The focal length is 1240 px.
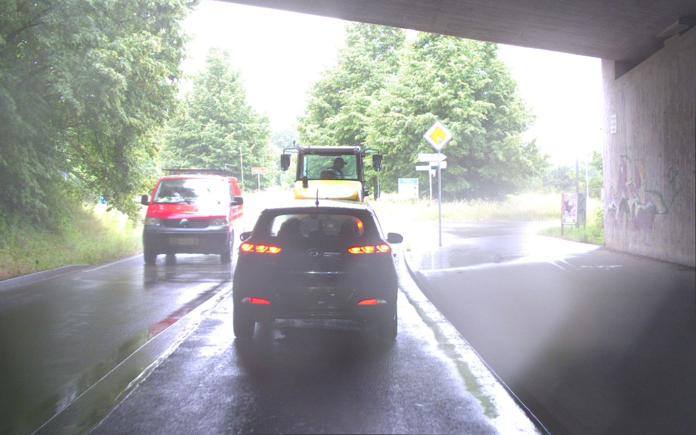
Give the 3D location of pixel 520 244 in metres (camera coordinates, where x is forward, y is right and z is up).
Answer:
(31.44, 4.41, -0.79)

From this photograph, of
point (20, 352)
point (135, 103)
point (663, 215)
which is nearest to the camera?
point (20, 352)

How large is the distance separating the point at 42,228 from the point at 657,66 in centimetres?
1523

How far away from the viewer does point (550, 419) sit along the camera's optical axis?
8231 mm

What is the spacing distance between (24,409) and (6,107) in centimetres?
1841

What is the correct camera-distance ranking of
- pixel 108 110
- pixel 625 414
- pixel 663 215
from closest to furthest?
pixel 625 414, pixel 663 215, pixel 108 110

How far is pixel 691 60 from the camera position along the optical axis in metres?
22.4

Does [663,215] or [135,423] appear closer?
[135,423]

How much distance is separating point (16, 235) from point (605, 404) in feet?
72.9

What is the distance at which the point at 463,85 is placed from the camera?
199 feet

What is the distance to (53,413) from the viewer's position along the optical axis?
8.68 m

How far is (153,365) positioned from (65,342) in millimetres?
1796

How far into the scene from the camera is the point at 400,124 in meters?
61.2

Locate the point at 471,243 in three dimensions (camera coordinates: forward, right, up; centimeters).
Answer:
(3185, 323, -78)

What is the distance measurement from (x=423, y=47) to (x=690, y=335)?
52.2 m

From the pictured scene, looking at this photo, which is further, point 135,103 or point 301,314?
point 135,103

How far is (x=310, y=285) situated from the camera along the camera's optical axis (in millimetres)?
12216

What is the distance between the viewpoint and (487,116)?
6002 cm

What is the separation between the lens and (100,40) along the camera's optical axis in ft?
85.9

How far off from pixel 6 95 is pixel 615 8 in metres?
12.4

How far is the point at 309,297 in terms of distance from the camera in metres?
12.2

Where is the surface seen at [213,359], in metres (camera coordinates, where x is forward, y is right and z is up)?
(11.58, -1.23, -1.36)
